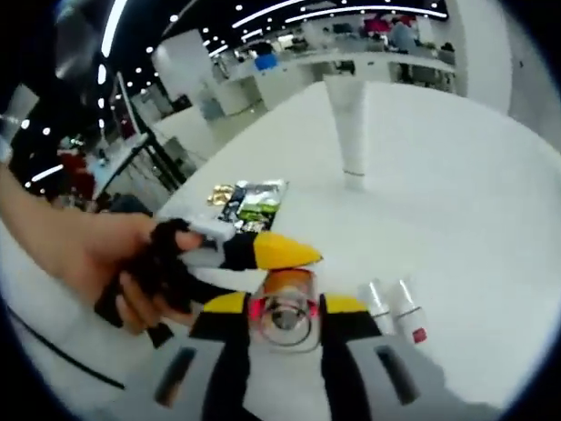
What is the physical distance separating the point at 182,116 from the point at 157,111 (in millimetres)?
3613

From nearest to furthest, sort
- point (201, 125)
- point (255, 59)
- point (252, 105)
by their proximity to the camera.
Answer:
point (201, 125)
point (255, 59)
point (252, 105)

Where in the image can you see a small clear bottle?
(287, 312)

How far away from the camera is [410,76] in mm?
1884

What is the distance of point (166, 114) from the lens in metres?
3.967

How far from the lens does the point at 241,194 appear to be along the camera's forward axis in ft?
1.267

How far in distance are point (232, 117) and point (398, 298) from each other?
377.0cm

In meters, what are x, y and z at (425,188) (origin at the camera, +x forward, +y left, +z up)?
(0.256, -0.249, 0.037)

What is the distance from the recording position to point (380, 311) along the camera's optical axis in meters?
0.155

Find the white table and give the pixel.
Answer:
(465, 194)

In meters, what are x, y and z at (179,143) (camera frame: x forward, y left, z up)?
(1.651, 1.026, 0.678)

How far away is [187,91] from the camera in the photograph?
3.303 metres

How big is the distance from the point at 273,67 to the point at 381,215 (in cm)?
294.3

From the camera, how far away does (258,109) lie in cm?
309.9

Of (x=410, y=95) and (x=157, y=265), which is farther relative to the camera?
(x=410, y=95)

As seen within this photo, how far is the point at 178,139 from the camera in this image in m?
1.627

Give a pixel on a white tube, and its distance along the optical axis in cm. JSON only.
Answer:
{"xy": [350, 130], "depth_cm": 22.9}

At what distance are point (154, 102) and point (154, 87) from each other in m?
0.419

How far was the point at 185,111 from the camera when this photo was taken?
1683 millimetres

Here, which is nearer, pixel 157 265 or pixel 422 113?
pixel 157 265
